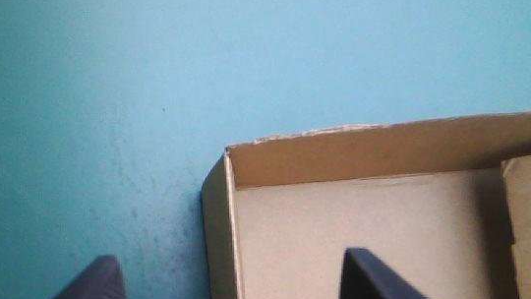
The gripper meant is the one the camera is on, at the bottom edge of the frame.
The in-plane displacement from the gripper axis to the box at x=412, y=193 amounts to 5.6 in to the right and 3.4 in down.
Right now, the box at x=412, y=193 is 11.5 in from the gripper tips.
